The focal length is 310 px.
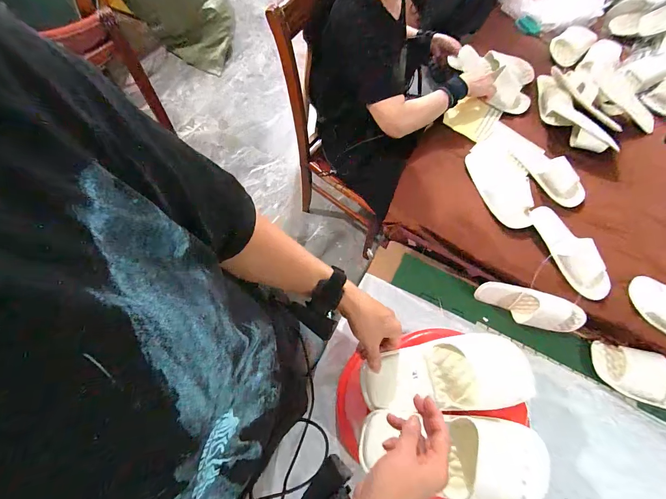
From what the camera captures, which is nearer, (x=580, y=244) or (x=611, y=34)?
(x=580, y=244)

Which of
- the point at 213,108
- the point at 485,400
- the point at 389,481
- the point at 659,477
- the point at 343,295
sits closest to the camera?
the point at 389,481

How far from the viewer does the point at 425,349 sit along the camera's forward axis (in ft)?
1.607

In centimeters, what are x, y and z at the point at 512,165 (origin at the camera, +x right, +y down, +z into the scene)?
(49.9, -23.4, 86.7)

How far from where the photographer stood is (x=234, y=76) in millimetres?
1974

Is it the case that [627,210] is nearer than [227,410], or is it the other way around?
[227,410]

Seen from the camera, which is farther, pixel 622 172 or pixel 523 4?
pixel 523 4

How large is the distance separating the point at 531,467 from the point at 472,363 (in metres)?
0.149

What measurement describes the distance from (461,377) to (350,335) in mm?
293

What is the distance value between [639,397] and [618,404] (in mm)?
62

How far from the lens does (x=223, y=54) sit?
2.005 meters

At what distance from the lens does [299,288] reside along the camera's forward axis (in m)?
0.425

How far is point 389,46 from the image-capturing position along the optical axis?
993mm

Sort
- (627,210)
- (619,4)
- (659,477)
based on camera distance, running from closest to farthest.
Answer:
1. (659,477)
2. (627,210)
3. (619,4)

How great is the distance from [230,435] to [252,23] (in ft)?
7.853

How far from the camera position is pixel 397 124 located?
2.730 ft

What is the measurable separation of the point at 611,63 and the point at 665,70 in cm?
15.7

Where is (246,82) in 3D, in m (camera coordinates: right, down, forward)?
(-0.553, -1.066, 1.990)

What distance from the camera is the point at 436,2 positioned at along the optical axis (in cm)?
137.9

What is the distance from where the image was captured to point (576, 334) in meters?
0.775

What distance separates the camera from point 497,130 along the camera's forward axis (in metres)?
0.925

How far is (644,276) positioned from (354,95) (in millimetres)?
1000

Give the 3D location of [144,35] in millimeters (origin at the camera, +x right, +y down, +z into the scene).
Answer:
(-1148, -1301, 1893)
